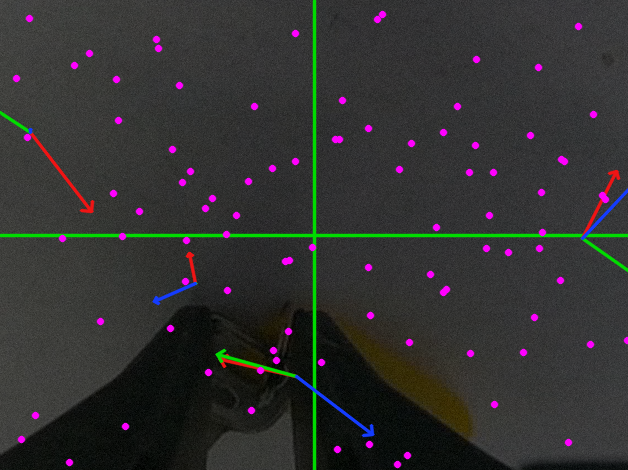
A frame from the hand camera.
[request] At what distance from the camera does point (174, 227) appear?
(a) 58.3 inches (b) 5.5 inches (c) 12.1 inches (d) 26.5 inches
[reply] (b)
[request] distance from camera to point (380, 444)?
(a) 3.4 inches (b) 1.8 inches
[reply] (a)
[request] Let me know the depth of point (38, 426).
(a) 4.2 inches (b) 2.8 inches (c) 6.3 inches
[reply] (c)
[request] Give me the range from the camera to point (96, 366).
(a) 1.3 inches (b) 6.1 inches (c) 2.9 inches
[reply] (b)
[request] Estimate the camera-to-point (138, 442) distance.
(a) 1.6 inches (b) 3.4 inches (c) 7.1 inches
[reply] (b)
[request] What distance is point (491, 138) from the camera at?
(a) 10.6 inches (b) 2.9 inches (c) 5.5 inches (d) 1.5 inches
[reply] (c)
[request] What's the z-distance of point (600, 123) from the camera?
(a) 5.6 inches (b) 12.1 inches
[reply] (a)
